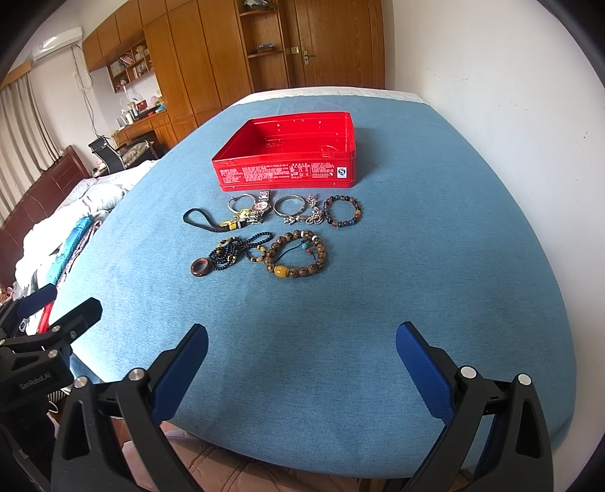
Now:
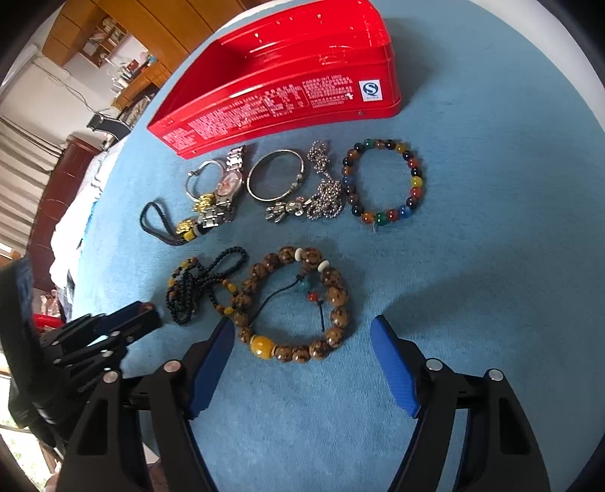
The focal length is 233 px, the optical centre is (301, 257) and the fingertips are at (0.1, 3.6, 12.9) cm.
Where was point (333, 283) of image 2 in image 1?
[319, 243]
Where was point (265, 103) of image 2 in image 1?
[289, 170]
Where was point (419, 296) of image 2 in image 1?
[357, 251]
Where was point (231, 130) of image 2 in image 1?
[264, 180]
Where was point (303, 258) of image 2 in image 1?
[305, 234]
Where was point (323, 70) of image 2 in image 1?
[322, 159]
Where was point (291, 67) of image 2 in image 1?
[307, 154]
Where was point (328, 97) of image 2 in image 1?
[320, 173]
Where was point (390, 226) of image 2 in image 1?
[345, 228]
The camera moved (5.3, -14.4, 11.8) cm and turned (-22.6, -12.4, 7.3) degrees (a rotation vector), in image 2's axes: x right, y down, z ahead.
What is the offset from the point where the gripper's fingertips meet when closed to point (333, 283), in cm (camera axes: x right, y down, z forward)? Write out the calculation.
In image 1: (319, 243)
Lens distortion: small
With the camera's turn undone = (319, 243) rotated by (22.6, 12.4, -7.3) degrees = (368, 134)
Disparity in y = 134 - 283 = -149 px
Pixels from centre = 134 - 257 = -123 px
Depth = (focal length × move down - pixels from centre × move ahead) / disparity = (233 × (-14.4) - (-123) × 11.8) / (-149) = (-3355.2 - (-1451.4)) / (-149) = -1903.8 / (-149) = 12.8 cm
Right of the camera = (x - centre x) × depth / focal length = (333 - 301) × 12.8 / 233 = 1.8 cm
Down from the camera = (y - centre y) × depth / focal length = (283 - 257) × 12.8 / 233 = 1.4 cm
From the fingertips = (right, down, depth) - fingertips = (1.8, 1.4, 12.8) - (0.1, 3.6, 12.9) = (1.7, -2.2, -0.1) cm
Between the fingers? no
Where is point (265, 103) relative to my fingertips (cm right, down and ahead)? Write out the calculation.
In image 1: (289, 170)
Lens distortion: too large to triangulate
Estimated depth ≈ 15.5 cm
Right of the camera ≈ -2.9 cm
Down from the camera ≈ -12.3 cm
From the fingertips = (right, down, depth) - fingertips = (-2.9, -12.3, 15.5) - (0.1, 3.6, 12.9) = (-3.0, -15.9, 2.6) cm
Between the fingers? no
